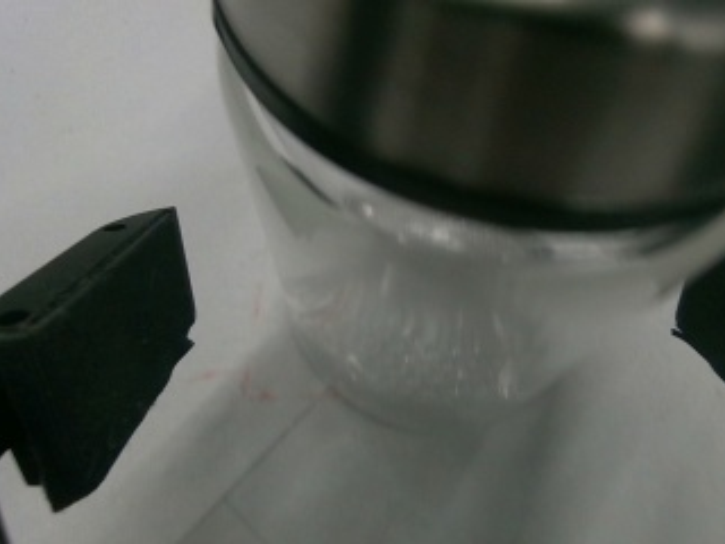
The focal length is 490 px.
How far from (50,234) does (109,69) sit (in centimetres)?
6.6

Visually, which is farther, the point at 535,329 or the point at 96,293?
the point at 535,329

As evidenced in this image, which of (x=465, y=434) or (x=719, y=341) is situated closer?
(x=719, y=341)

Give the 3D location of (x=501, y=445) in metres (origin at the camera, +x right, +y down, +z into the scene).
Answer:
(0.033, 0.041, 0.114)

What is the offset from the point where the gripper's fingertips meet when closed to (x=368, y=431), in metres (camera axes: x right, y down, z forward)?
(-0.013, 0.042, 0.009)

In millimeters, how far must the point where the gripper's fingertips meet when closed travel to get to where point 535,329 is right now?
32

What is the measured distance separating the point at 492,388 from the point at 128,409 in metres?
0.07

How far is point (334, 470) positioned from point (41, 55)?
6.69 inches

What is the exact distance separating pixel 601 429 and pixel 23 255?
157mm

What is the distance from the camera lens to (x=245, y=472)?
0.368 feet

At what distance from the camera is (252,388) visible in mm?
121

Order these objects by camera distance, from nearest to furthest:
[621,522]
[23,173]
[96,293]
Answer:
1. [96,293]
2. [621,522]
3. [23,173]

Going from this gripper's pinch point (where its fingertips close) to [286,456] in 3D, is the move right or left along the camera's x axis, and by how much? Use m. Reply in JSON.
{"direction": "left", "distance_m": 0.031}

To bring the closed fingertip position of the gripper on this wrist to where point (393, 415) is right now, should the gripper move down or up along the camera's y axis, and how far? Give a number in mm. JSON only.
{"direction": "down", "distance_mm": 39}

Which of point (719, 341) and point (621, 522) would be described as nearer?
point (719, 341)

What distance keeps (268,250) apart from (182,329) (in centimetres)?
5.1

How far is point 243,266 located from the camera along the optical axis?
0.14 m

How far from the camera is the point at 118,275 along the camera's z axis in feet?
0.23

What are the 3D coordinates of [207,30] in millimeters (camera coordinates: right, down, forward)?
(-56, -88, 184)

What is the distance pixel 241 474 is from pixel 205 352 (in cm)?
3.1

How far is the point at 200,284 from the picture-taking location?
135mm

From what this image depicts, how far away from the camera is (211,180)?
15.1 centimetres

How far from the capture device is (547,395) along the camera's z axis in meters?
0.12

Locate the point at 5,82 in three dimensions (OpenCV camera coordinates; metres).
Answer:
(-0.116, -0.062, 0.171)

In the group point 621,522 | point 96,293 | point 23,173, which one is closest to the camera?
point 96,293

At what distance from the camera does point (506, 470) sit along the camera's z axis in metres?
0.11

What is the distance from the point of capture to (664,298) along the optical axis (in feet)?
0.41
